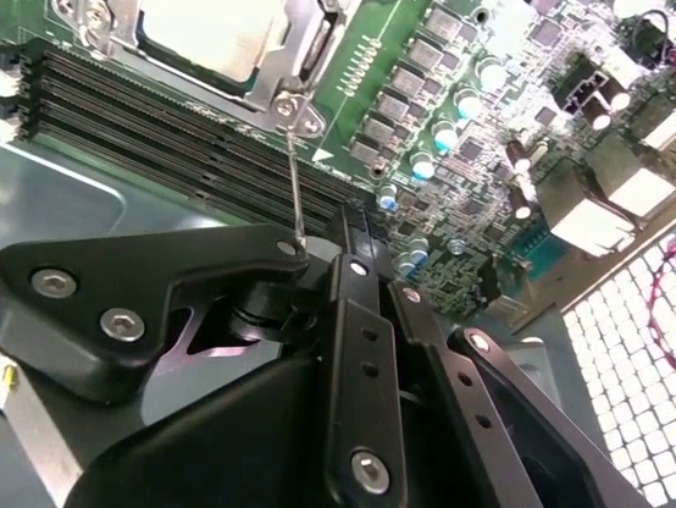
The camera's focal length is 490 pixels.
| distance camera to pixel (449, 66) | 0.17 m |
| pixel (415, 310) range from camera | 0.12 m |
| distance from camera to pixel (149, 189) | 0.21 m |
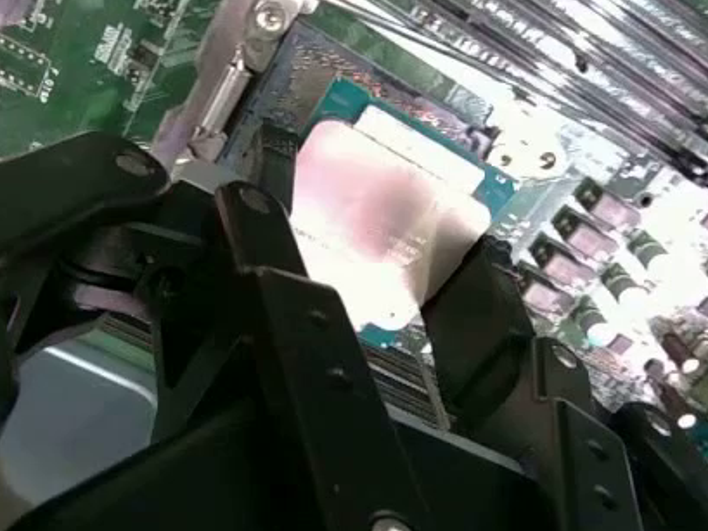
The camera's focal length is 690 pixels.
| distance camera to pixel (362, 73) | 0.17 m |
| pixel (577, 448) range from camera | 0.09 m |
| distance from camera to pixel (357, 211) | 0.14 m |
